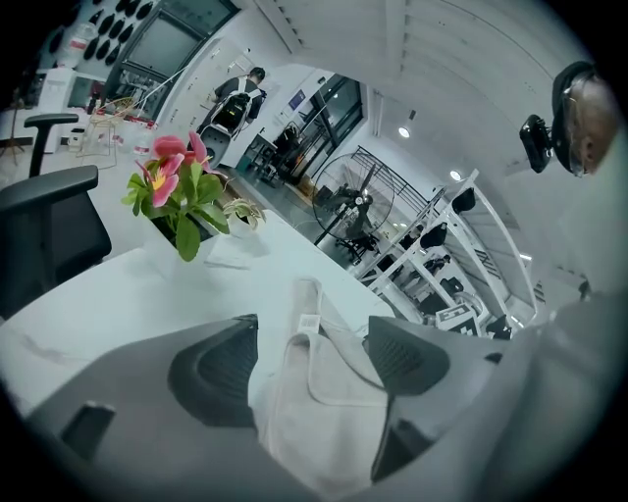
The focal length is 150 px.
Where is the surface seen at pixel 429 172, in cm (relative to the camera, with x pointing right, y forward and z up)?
(525.9, 526.3, 343.1)

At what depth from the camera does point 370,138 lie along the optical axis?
20.256ft

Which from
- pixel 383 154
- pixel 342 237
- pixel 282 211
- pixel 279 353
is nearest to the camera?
pixel 279 353

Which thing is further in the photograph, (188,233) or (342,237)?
(342,237)

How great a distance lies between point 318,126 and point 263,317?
18.354 ft

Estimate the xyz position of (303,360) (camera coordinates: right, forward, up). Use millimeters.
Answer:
(-14, 183, -163)

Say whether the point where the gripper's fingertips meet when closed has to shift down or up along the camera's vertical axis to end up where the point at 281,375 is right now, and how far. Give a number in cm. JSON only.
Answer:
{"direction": "down", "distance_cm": 10.5}

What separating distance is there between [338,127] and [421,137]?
3.33 metres

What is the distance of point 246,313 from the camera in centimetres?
18.7

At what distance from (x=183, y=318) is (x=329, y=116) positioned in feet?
19.18

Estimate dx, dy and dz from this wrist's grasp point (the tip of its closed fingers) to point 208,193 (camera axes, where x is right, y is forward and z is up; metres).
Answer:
(-0.106, 0.007, 0.104)

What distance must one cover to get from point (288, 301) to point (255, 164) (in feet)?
12.25

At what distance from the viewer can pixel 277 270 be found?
310 mm

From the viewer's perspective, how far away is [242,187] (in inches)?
83.51

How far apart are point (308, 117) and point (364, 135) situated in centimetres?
387.8

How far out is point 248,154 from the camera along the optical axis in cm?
274.8

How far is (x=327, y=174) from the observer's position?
1.16 m

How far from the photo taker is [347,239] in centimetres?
139.5

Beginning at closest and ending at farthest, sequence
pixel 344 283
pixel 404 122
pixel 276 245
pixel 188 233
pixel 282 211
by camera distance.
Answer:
pixel 188 233, pixel 276 245, pixel 344 283, pixel 282 211, pixel 404 122

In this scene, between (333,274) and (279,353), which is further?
(333,274)

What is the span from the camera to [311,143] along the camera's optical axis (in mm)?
4513

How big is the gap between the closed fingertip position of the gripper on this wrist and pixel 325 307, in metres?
0.23

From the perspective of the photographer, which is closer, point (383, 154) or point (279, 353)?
point (279, 353)

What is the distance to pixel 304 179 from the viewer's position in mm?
5471

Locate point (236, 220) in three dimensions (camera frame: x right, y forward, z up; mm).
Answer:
(-148, 267, 54)

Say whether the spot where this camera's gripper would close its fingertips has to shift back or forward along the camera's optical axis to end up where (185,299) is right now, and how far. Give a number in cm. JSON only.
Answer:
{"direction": "forward", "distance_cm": 2.9}

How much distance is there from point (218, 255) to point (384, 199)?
1.42m
